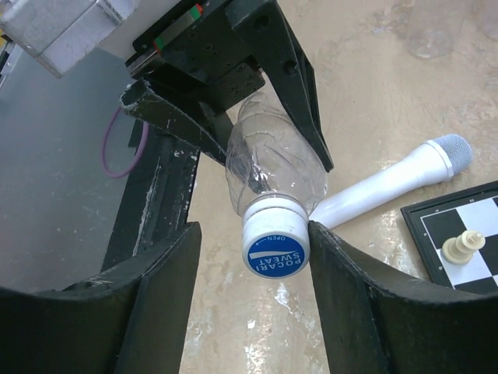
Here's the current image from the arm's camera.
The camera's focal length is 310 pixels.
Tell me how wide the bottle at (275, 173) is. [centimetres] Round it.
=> 6 centimetres
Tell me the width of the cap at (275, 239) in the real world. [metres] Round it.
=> 0.03 metres
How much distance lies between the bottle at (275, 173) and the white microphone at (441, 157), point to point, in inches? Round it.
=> 9 inches
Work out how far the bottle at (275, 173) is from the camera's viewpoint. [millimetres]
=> 155 millimetres
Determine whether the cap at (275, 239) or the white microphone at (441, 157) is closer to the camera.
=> The cap
